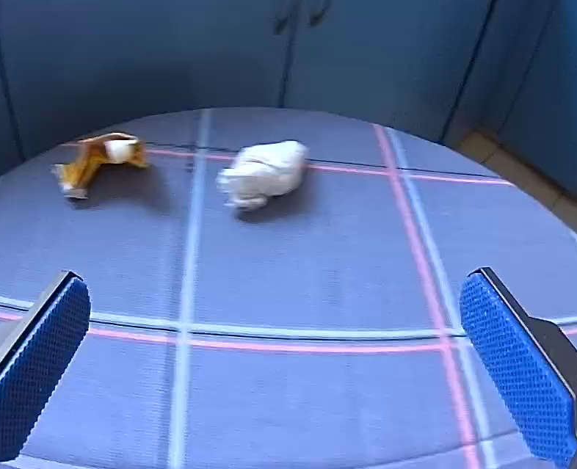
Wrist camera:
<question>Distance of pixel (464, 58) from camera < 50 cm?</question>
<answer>No</answer>
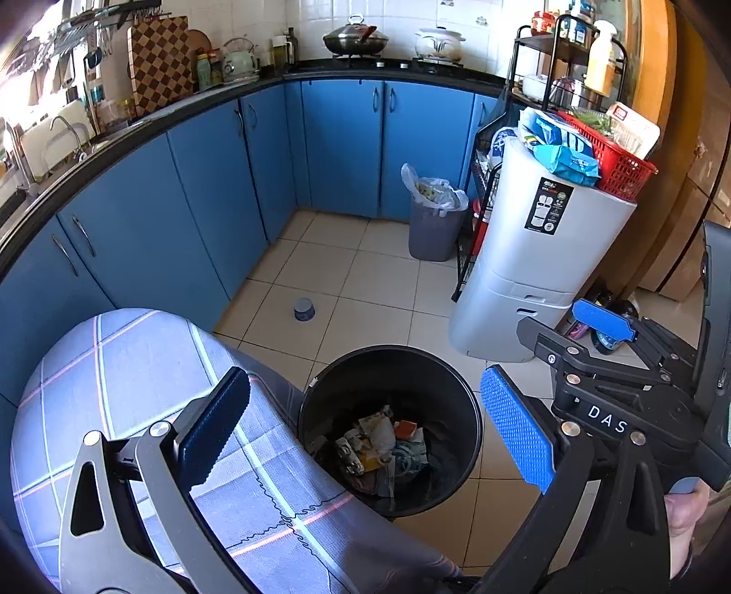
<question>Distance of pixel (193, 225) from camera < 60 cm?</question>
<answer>No</answer>
